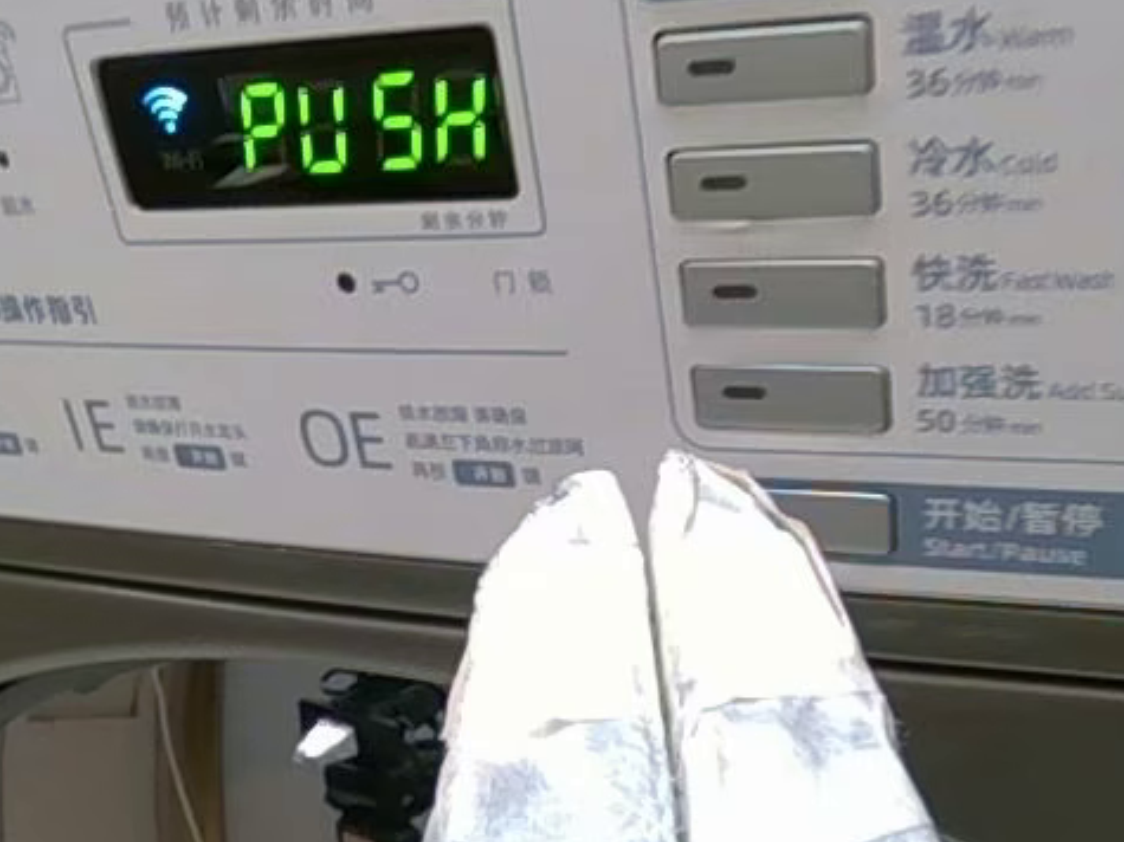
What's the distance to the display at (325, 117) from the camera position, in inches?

approx. 9.7 in

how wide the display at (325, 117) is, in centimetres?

approx. 2.5 cm

